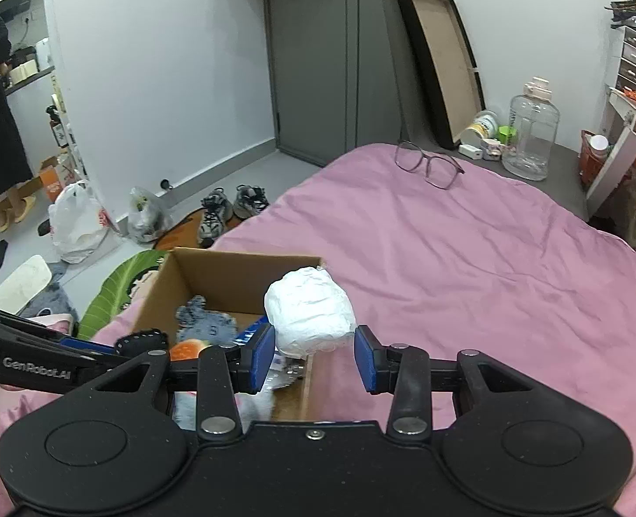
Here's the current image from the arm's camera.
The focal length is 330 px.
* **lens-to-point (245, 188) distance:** 46 in
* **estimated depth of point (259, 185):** 57 in
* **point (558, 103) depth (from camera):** 28 in
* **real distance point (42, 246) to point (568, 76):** 86 in
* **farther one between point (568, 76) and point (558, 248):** point (568, 76)
